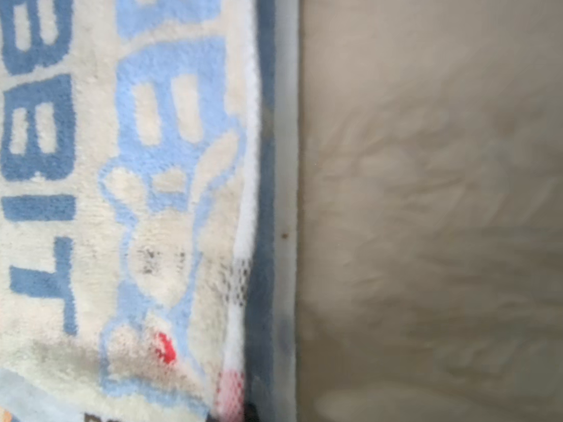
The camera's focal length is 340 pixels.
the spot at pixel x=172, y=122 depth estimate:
9 cm
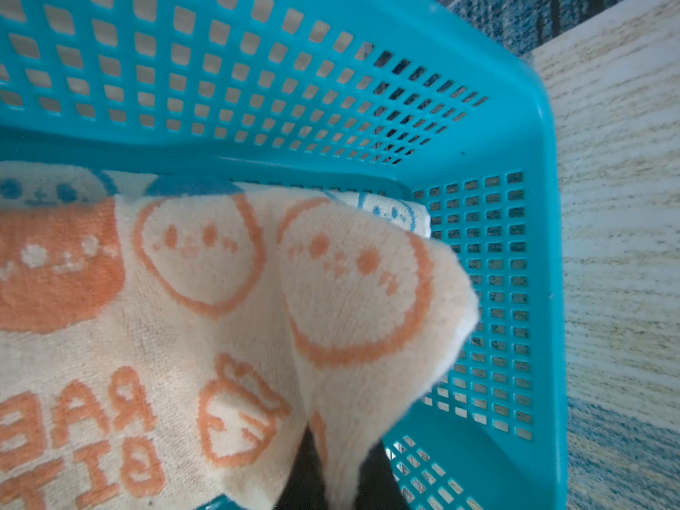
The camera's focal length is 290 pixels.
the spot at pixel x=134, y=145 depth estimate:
14 cm
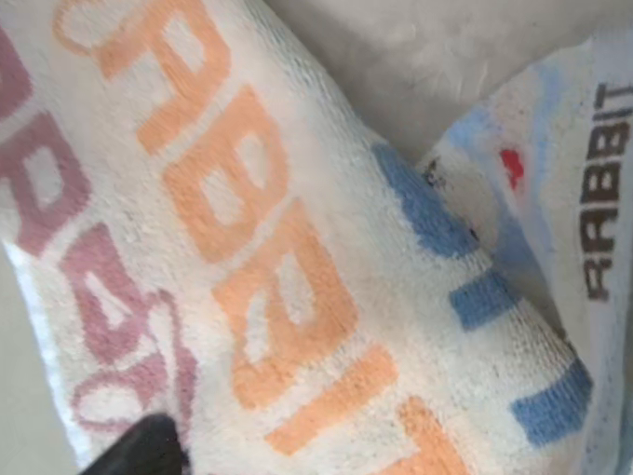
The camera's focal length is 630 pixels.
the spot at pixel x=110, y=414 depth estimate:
23 cm
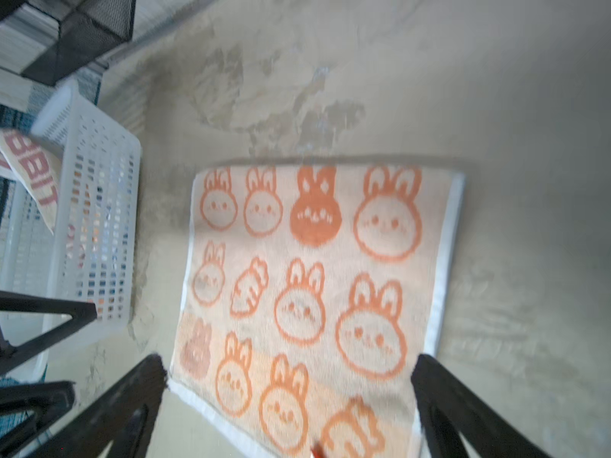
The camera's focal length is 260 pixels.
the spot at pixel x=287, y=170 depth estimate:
25 cm
